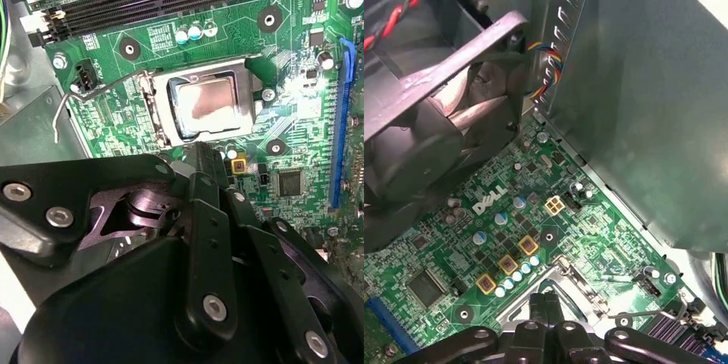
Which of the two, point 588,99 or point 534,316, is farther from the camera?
point 588,99

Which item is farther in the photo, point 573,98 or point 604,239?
point 604,239

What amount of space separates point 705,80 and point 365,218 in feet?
0.459

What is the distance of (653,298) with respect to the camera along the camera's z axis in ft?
0.687

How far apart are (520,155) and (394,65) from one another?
0.488 ft

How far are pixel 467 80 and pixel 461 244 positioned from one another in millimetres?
134

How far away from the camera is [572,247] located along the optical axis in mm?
209

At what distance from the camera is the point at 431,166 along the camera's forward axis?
0.360ft

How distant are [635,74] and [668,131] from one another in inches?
1.10

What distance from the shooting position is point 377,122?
2.52 inches

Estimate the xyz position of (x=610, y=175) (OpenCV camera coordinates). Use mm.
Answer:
(44, -4, 210)

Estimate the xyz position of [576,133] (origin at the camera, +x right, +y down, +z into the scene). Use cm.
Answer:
(2.1, -3.3, 20.5)

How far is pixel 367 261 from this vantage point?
7.47 inches

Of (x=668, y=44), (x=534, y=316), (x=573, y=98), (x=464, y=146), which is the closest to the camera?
(x=668, y=44)

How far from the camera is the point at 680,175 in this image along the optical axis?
145mm

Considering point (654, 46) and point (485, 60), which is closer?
point (485, 60)

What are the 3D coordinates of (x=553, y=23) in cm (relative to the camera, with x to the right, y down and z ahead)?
(0.3, -7.2, 13.7)

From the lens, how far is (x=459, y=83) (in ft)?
0.317

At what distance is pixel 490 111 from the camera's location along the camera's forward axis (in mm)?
130

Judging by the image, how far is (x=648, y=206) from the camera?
0.197 metres

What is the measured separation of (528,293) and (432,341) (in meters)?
0.069

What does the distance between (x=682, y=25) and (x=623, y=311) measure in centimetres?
17.7

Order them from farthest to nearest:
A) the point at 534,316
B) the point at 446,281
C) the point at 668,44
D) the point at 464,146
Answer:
1. the point at 446,281
2. the point at 464,146
3. the point at 534,316
4. the point at 668,44
